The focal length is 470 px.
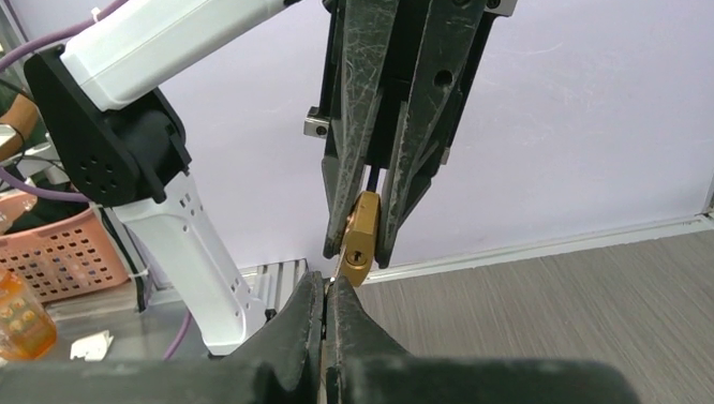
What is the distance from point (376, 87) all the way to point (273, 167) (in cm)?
57.8

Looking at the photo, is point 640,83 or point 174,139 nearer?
point 174,139

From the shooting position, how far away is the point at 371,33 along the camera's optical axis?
0.633 feet

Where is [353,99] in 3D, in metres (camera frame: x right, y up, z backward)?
(-0.002, 0.042, -0.193)

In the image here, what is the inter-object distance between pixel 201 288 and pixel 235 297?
38 millimetres

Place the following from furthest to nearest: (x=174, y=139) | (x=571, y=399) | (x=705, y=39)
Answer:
(x=705, y=39), (x=174, y=139), (x=571, y=399)

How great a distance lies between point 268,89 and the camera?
69.0 cm

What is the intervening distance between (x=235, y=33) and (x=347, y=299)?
0.245m

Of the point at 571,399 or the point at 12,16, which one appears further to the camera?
the point at 12,16

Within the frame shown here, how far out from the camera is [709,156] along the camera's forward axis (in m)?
0.790

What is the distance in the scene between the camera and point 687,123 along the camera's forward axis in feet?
2.487

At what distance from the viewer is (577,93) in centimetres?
72.3

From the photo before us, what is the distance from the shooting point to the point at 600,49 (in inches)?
27.26

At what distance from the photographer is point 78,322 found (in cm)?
78.9

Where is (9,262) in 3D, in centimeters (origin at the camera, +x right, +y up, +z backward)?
(-61.6, -10.5, -77.8)

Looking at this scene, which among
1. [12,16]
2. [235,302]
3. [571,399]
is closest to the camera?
[571,399]

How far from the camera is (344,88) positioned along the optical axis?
0.194 metres

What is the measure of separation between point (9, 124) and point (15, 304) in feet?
1.019

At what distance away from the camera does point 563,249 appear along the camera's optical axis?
2.510 feet

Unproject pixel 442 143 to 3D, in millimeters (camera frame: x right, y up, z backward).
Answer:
(39, 27, -220)

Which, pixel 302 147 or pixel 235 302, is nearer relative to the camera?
pixel 235 302

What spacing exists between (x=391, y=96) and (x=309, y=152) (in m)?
0.545

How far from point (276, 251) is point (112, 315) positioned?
31.3 cm
